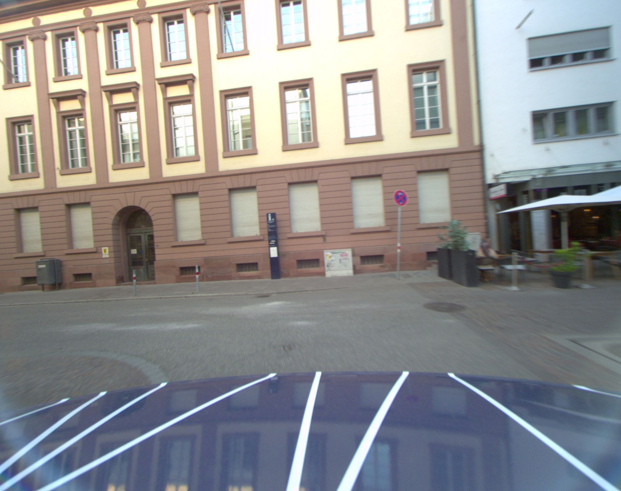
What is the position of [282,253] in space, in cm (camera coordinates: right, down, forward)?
(-117, 33, 1119)

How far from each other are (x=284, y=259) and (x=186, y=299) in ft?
13.1

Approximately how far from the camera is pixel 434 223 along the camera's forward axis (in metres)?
10.5

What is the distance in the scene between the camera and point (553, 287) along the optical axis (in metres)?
6.27

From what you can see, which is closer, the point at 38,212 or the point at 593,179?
the point at 593,179

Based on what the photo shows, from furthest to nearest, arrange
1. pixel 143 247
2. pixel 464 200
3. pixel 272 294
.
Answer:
pixel 143 247
pixel 464 200
pixel 272 294

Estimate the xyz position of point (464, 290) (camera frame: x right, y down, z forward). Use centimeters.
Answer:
(425, 124, 697)

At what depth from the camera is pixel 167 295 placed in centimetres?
1008

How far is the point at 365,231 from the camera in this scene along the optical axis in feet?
35.9

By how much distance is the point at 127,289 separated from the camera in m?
11.9

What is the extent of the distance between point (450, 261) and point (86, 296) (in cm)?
1418

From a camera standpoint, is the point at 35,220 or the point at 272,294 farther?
the point at 35,220

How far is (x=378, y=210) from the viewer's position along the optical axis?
35.5 feet

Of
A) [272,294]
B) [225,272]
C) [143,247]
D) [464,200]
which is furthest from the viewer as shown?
[143,247]

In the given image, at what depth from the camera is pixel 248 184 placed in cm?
1128

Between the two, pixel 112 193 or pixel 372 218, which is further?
pixel 112 193

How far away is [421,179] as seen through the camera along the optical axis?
10.5m

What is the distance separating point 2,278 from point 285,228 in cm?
1429

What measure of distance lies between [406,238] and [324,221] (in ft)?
11.3

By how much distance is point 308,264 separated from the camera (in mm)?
11205

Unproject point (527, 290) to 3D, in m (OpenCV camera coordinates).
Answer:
(5.88, 1.22, 6.78)

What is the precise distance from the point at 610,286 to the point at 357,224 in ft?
25.1

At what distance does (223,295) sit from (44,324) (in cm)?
457
